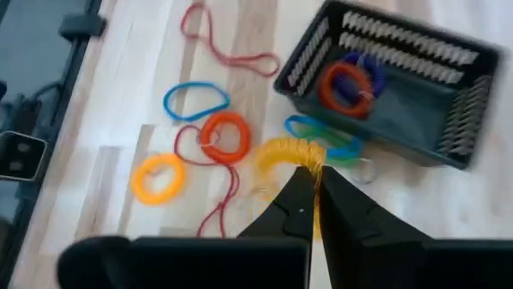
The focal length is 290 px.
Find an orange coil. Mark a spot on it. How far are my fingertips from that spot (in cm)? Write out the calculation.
Where the fingertips would meet: pixel (315, 178), depth ≈ 10.9 cm
Orange coil: pixel (339, 68), depth ≈ 27.2 cm
Forward = object depth - fingertip depth = 27.2 - 10.9 = 16.3 cm
Right of the fingertips ≈ 3.8 cm
Down from the fingertips ≈ -7.5 cm
Distance = √(forward² + right² + down²) = √(16.3² + 3.8² + (-7.5)²) = 18.3 cm
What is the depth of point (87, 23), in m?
0.351
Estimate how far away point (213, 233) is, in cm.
26.4
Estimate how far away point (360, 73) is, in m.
0.268
